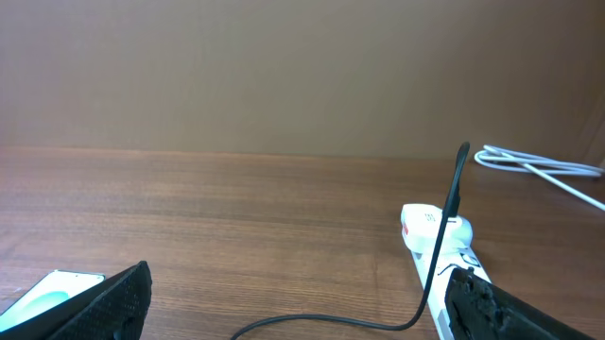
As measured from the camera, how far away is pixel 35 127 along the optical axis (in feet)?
2.169

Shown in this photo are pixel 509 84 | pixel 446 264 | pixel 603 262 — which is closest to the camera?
pixel 446 264

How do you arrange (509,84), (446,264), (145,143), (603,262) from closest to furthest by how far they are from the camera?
1. (446,264)
2. (603,262)
3. (509,84)
4. (145,143)

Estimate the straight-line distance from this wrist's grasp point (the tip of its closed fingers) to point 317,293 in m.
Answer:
0.246

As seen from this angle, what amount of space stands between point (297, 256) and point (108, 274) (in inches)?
8.45

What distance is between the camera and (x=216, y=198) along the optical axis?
1.605 ft

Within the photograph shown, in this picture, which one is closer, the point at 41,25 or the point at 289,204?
the point at 289,204

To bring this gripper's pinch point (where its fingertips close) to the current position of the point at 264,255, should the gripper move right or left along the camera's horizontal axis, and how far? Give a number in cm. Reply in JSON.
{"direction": "left", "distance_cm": 4.2}

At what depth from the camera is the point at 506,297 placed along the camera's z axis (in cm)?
7.2

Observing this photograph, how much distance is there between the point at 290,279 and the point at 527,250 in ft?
0.991

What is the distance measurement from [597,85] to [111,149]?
95.8 cm

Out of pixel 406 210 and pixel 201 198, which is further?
pixel 201 198

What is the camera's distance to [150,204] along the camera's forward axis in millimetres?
471

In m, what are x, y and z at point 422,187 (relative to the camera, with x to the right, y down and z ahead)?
(0.211, 0.031, 0.527)

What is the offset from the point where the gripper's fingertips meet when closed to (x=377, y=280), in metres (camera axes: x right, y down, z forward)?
(0.086, 0.088, 0.242)

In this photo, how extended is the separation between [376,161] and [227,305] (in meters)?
0.419

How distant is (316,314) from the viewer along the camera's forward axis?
0.298 metres

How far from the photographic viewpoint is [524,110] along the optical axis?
0.575 meters

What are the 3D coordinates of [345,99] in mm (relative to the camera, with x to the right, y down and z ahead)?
(89, -134, 589)

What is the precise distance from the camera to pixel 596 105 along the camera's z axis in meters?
0.562

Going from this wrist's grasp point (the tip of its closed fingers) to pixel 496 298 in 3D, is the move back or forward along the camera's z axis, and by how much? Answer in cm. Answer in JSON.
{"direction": "back", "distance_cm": 2.2}

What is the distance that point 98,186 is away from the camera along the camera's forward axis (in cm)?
52.1

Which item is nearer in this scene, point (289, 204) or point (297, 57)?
point (289, 204)

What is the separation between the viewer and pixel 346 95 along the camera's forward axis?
0.586 meters

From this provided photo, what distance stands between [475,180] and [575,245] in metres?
0.178

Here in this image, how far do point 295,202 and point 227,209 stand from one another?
104 millimetres

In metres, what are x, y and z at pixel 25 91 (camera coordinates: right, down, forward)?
(-0.563, -0.161, 0.626)
